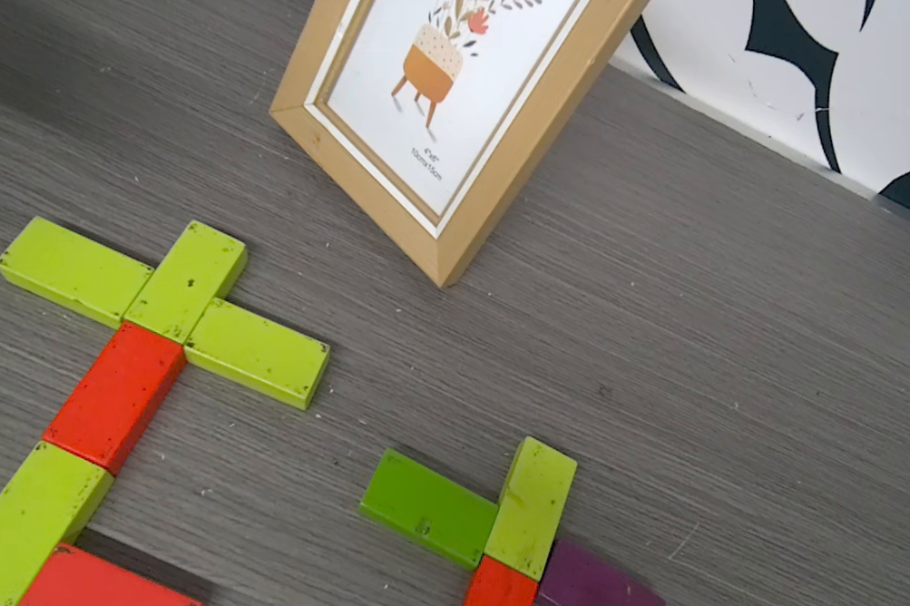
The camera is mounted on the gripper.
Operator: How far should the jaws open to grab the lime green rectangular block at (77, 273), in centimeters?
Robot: Roughly 3.2 cm.
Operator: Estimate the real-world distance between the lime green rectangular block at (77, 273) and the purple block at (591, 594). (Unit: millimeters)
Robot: Roughly 278 mm.
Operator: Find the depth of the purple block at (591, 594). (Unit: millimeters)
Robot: Roughly 281 mm.
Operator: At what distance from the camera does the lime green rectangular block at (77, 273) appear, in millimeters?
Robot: Roughly 287 mm.
